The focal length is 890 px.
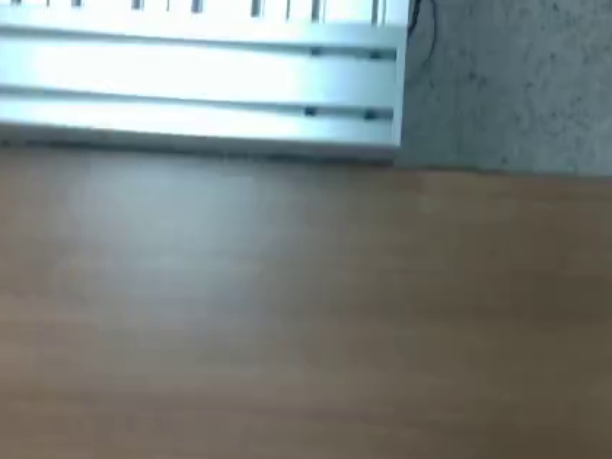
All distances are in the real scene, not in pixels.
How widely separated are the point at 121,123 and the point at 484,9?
89.0cm

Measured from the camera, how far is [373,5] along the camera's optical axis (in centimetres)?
44.3

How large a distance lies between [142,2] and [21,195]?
133 mm

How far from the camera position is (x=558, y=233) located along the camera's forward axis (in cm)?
48.9

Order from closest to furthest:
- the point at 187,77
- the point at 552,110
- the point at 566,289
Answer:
the point at 187,77 < the point at 566,289 < the point at 552,110

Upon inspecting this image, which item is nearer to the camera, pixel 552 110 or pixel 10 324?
pixel 10 324

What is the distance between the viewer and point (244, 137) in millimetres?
440

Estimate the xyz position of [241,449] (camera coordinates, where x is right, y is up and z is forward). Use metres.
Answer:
(-0.035, -0.119, 0.489)

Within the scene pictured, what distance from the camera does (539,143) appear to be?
121.3 cm

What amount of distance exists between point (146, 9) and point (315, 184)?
13.1 centimetres

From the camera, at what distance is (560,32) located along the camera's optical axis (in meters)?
1.220

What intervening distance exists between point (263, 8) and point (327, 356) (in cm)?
19.0

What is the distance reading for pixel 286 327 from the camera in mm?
492

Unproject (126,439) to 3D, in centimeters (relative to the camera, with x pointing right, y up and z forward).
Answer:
(-9.8, -11.4, 49.1)

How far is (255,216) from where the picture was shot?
1.626 ft

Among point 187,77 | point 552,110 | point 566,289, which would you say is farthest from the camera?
point 552,110

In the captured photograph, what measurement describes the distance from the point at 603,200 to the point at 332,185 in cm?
14.8

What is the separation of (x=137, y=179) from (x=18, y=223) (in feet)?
0.232

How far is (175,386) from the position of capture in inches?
19.35

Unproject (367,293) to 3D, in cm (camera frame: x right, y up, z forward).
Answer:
(3.4, -3.5, 49.1)

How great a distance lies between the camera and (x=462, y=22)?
1225mm

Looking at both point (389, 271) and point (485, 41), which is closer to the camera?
point (389, 271)
